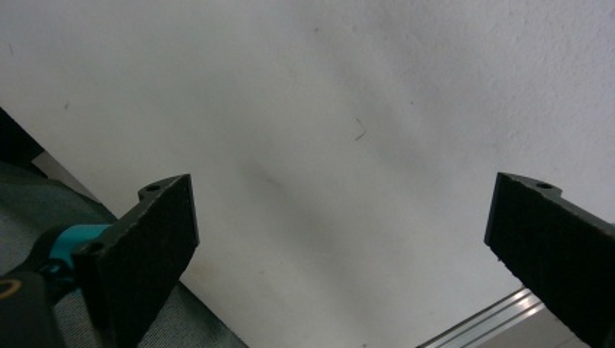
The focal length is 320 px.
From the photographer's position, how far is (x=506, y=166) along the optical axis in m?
0.129

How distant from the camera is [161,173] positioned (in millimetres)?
122
